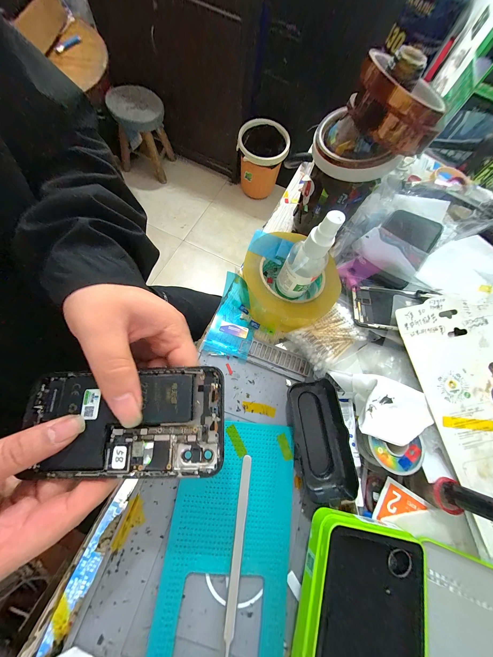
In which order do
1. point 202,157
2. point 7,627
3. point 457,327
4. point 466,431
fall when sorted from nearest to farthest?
1. point 466,431
2. point 457,327
3. point 7,627
4. point 202,157

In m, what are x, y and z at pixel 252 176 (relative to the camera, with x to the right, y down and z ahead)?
(0.037, -0.889, 1.220)

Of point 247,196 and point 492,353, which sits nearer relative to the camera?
point 492,353

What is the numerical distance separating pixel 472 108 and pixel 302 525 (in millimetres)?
1900

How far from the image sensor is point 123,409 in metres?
0.128

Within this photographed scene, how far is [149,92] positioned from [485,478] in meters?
1.716

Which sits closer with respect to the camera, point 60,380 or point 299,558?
point 60,380

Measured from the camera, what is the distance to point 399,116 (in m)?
0.187

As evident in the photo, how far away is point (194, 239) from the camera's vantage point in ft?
3.981

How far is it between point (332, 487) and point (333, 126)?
0.386 metres

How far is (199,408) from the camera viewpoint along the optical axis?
5.88 inches

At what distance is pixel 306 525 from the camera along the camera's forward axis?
0.677 ft

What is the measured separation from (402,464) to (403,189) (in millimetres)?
406

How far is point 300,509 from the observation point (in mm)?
211

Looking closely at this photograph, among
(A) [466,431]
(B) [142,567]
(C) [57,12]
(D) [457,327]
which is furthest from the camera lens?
(C) [57,12]

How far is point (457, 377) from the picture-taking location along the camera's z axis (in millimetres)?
218

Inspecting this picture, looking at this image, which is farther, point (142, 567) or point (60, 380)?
point (142, 567)

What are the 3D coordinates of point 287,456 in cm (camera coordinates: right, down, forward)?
(4.3, 13.4, 21.9)

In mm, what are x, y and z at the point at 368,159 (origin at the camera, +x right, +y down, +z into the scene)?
(123, -170, 211)

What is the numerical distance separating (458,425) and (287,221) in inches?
13.35

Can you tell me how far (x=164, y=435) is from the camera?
14.1 centimetres

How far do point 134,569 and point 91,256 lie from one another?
263 millimetres

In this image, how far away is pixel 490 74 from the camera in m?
0.977
